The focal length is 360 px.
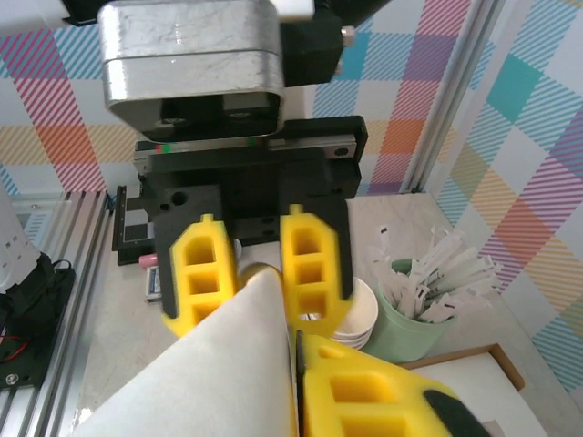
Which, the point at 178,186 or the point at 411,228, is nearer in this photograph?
the point at 178,186

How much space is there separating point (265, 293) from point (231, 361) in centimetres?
2.6

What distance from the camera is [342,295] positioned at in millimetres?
135

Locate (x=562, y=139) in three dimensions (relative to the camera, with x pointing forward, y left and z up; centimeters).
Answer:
(52.2, -40.5, 11.8)

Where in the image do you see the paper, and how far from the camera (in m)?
[210,373], 0.070 m

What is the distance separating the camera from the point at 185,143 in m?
0.144

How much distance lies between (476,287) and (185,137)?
0.411 metres

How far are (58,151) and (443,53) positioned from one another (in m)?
0.766

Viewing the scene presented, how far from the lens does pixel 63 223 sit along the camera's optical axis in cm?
69.5

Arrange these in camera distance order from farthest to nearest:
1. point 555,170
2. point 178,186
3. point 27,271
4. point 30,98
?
1. point 30,98
2. point 555,170
3. point 27,271
4. point 178,186

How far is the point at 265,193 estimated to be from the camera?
15.9 centimetres

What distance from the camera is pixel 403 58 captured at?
0.676 m

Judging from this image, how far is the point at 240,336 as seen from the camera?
79mm

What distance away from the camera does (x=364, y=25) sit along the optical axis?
0.621 meters

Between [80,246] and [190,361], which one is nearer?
[190,361]

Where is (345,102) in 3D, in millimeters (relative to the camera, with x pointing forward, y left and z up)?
(721, -118, 237)

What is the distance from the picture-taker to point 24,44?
55.0 cm

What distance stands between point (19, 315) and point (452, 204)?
0.797 metres
